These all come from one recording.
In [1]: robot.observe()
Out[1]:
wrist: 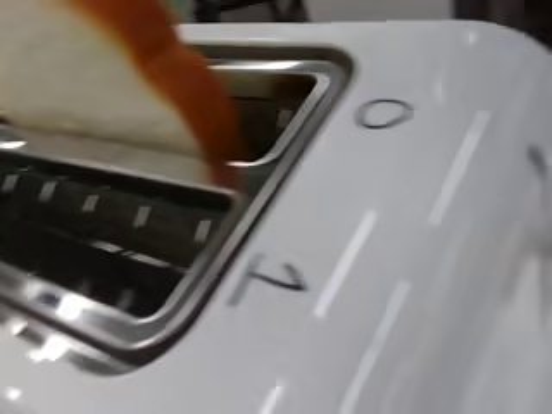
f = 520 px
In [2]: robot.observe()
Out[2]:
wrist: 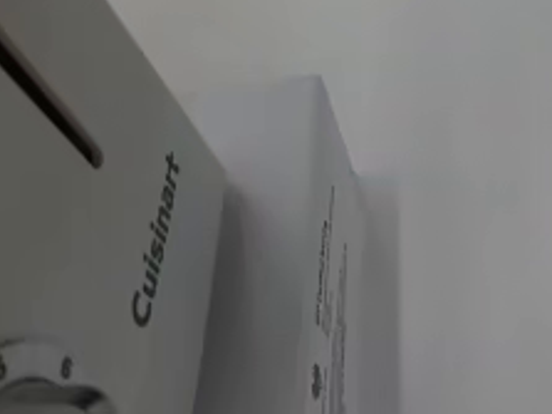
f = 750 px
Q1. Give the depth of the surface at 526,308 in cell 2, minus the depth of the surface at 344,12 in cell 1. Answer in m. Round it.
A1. -1.0 m.

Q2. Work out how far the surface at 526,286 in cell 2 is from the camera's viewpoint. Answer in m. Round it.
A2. About 0.2 m.

